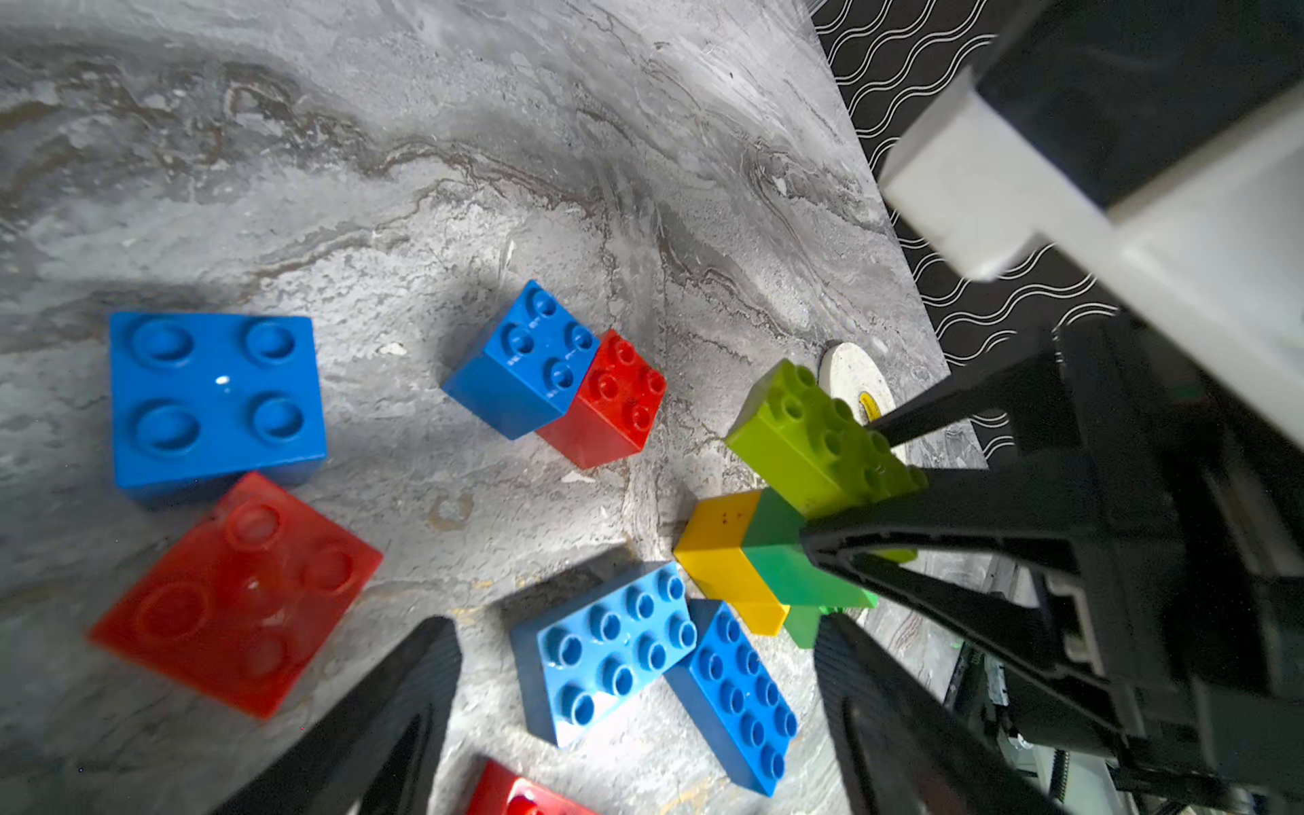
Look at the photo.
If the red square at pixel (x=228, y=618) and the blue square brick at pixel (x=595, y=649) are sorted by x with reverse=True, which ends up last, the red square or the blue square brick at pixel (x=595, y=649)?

The red square

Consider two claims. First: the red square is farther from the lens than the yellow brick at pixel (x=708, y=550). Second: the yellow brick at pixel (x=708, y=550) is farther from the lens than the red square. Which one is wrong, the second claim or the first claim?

The first claim

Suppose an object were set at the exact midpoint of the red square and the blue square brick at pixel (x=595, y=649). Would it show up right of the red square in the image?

Yes

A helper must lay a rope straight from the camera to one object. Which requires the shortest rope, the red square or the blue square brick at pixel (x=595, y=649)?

The red square

